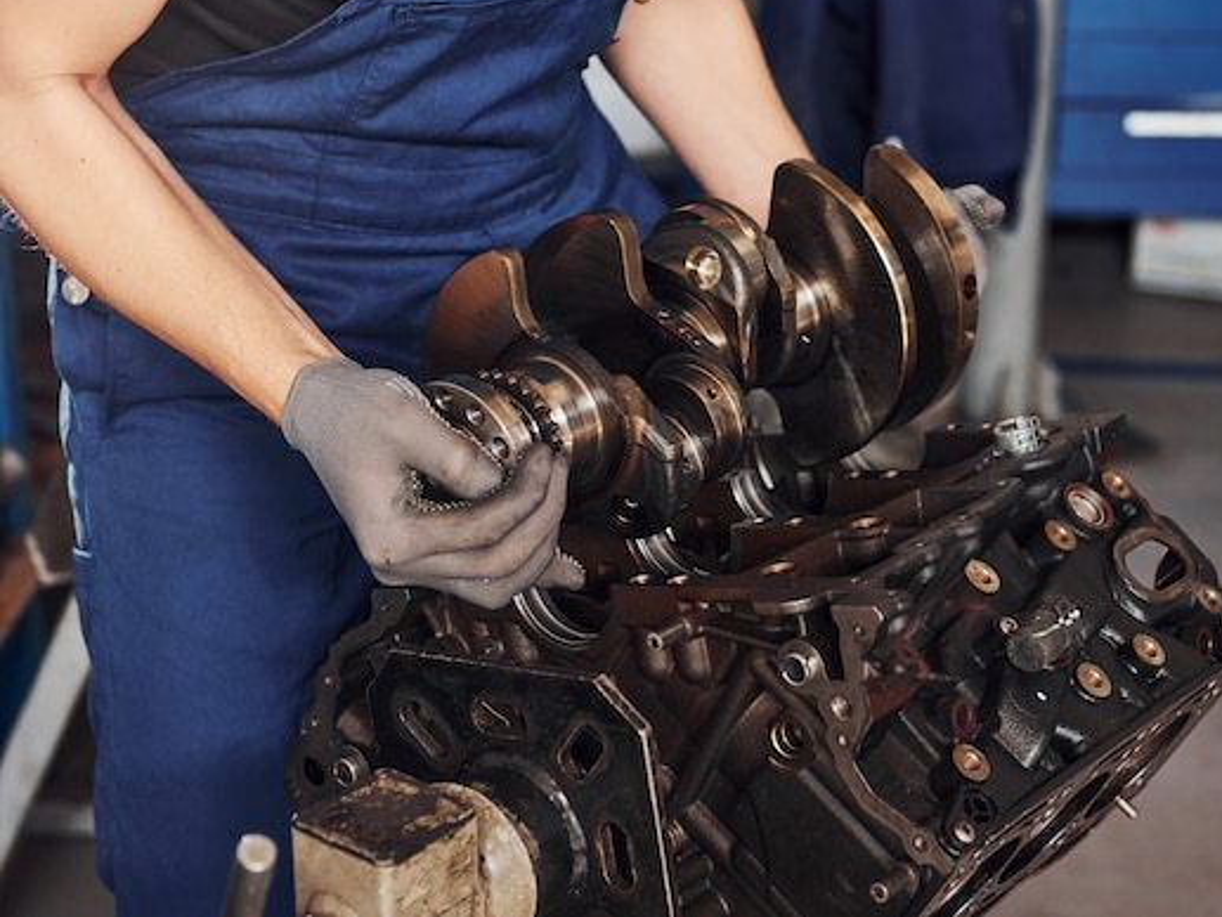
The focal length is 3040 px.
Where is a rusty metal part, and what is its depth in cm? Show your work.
Pixel: (715, 332)
Endpoints: (431, 384), (975, 280)
Apparent size = √((975 - 431)² + (384 - 280)²) = 554 px
Actual size ≈ 34.8 cm
Distance = focal length · actual size / apparent size = 3040 · 34.8 / 554 = 191.0 cm
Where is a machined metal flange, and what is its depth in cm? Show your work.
Pixel: (849, 308)
Endpoints: (823, 168), (854, 450)
Apparent size = √((854 - 823)² + (450 - 168)²) = 284 px
Actual size ≈ 18.2 cm
Distance = focal length · actual size / apparent size = 3040 · 18.2 / 284 = 194.8 cm
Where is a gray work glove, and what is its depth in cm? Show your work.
Pixel: (393, 506)
Endpoints: (291, 391), (577, 587)
Apparent size = √((577 - 291)² + (587 - 391)²) = 347 px
Actual size ≈ 19.4 cm
Distance = focal length · actual size / apparent size = 3040 · 19.4 / 347 = 170.0 cm
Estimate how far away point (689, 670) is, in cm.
178.2
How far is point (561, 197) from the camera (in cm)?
212.2
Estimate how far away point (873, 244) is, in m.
1.912
